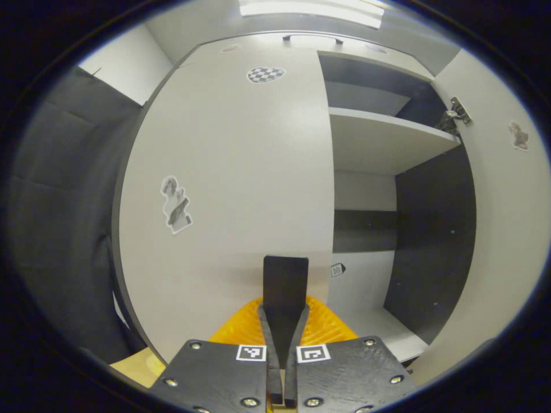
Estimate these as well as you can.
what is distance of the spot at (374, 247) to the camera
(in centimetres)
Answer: 25.9 centimetres
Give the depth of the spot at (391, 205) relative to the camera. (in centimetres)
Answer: 25.6 centimetres
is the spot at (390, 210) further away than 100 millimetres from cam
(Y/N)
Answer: Y
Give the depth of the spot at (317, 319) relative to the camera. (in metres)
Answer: 0.087 metres
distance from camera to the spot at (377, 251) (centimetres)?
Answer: 25.7 centimetres
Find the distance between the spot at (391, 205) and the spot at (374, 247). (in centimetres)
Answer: 8.4 centimetres
